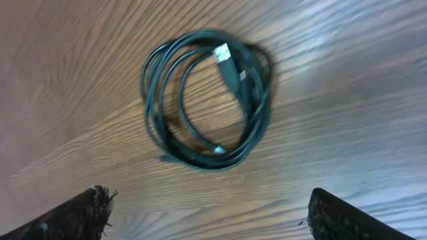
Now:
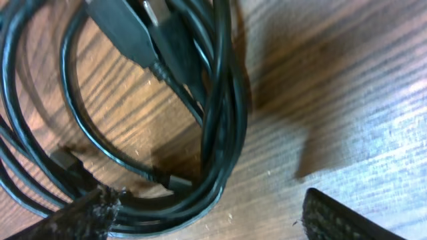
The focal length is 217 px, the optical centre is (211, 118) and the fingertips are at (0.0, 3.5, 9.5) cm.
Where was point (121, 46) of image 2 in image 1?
[224, 80]
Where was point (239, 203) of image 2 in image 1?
[249, 170]
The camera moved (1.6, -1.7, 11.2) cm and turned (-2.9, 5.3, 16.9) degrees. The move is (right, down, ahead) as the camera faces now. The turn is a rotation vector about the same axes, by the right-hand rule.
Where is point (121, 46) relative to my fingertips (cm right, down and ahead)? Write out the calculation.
In image 1: (224, 80)
Lens distortion: small
With the camera's turn undone = (224, 80) rotated by (2.9, -5.3, -16.9) degrees = (191, 69)
Parallax in x = 191 - 121 = 70 px
Pixels from centre = 191 - 211 = -20 px
Depth = (focal length · move right - pixels from centre · move ahead) / parallax = (217 · 1.6 - (-20) · 11.2) / 70 = (347.2 - (-224)) / 70 = 571.2 / 70 = 8.2 cm
Right of the camera = (x - centre x) · depth / focal length = (121 - 211) · 8.2 / 217 = -3.4 cm
Down from the camera = (y - centre y) · depth / focal length = (46 - 118) · 8.2 / 217 = -2.7 cm
Offset = (right, down, depth) - fingertips = (-3.4, -2.7, 8.2) - (0.0, 3.5, 9.5) = (-3.4, -6.2, -1.3) cm
Is that point where the fingertips would close? no
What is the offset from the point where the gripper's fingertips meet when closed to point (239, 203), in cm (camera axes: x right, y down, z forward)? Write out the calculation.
In image 1: (249, 170)
Lens distortion: small
With the camera's turn undone = (249, 170) rotated by (2.9, -5.3, -16.9) degrees = (240, 148)
Parallax in y = 148 - 203 = -55 px
Pixels from centre = 148 - 118 = 30 px
Depth = (focal length · move down - pixels from centre · move ahead) / parallax = (217 · (-1.7) - 30 · 11.2) / (-55) = (-368.9 - 336) / (-55) = -704.9 / (-55) = 12.8 cm
Right of the camera = (x - centre x) · depth / focal length = (239 - 211) · 12.8 / 217 = 1.7 cm
Down from the camera = (y - centre y) · depth / focal length = (203 - 118) · 12.8 / 217 = 5.0 cm
Offset = (right, down, depth) - fingertips = (1.7, 5.0, 12.8) - (0.0, 3.5, 9.5) = (1.7, 1.5, 3.3) cm
Is that point where the fingertips would close? no
